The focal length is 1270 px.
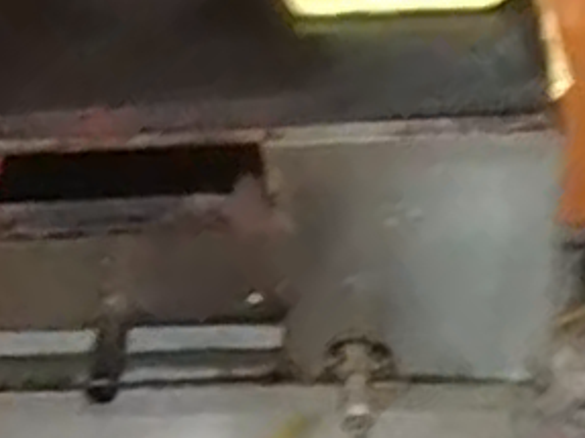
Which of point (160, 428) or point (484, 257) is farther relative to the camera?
point (160, 428)

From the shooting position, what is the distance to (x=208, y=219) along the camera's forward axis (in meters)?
0.943

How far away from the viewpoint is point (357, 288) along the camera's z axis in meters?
0.968

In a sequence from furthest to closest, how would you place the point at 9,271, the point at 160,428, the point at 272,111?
the point at 160,428, the point at 9,271, the point at 272,111

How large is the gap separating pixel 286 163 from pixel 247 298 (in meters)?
0.136

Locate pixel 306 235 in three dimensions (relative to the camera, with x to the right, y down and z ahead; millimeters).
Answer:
(10, 12, 949)

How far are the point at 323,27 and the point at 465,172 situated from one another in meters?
0.156

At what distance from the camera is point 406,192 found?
912 mm

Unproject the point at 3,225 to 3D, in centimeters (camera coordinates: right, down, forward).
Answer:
(-21.6, 0.5, 93.5)

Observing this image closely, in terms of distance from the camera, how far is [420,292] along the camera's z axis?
982mm

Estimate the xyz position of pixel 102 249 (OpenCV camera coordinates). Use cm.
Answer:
(-14.3, 2.3, 95.2)

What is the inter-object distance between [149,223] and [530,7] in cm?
32.3

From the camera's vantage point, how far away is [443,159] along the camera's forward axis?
895 mm

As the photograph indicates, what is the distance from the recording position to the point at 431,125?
2.862 feet

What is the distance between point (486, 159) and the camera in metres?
0.901

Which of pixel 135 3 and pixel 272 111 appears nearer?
pixel 272 111

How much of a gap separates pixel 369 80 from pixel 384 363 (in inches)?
9.61

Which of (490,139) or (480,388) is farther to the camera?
(480,388)

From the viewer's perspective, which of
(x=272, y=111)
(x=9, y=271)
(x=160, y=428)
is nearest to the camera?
(x=272, y=111)

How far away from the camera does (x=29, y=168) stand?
897 mm

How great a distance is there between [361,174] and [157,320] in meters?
0.214

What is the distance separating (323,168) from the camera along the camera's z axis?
89.2 cm

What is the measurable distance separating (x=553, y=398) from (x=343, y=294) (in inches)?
12.66
